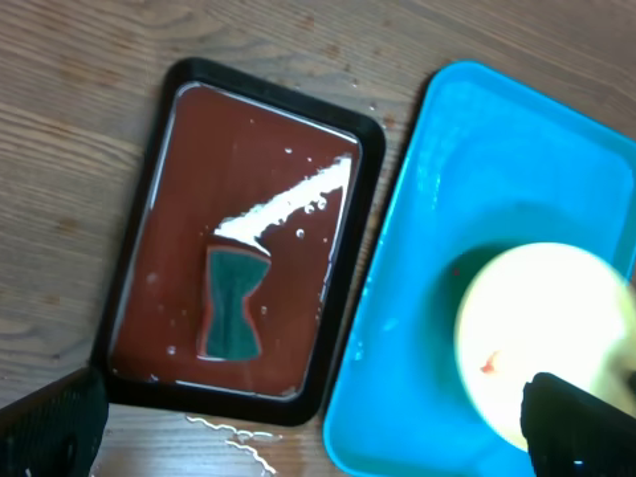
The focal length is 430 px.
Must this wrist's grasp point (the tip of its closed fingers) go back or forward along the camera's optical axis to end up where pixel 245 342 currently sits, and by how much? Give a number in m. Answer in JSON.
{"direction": "forward", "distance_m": 0.279}

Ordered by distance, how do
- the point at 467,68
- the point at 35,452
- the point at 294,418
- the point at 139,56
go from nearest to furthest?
the point at 35,452 < the point at 139,56 < the point at 294,418 < the point at 467,68

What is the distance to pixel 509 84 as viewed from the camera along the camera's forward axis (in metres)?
0.431

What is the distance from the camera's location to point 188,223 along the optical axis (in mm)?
362

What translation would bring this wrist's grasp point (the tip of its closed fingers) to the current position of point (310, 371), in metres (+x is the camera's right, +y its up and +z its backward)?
(-0.005, -0.088, -0.298)

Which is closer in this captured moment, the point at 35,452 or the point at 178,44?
the point at 35,452

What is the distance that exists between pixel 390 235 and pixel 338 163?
84mm

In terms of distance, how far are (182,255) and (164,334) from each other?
0.224 feet

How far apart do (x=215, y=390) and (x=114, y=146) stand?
0.727 feet

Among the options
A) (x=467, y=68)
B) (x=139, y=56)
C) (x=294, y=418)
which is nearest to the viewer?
(x=139, y=56)

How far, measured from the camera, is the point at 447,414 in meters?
0.439

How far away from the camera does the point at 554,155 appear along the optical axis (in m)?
0.461

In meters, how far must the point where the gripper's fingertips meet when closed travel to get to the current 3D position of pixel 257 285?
0.288

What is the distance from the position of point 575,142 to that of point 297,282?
1.121 ft

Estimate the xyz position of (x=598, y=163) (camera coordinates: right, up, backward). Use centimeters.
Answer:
(31.2, 8.3, -47.7)

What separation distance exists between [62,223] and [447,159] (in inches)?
13.70

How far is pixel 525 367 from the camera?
1.293 feet

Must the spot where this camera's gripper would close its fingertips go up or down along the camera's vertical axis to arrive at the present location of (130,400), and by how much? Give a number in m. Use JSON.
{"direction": "down", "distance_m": 0.095}

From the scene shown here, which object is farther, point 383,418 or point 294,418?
point 383,418

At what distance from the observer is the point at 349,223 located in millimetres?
398

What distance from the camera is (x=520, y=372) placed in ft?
1.289

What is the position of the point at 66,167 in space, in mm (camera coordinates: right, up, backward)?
(-199, 56, -338)

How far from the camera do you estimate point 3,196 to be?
0.327 metres

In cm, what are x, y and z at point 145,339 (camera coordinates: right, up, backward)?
(-14.4, -8.4, -35.5)

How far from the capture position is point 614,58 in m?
0.484

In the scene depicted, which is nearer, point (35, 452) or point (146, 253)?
point (35, 452)
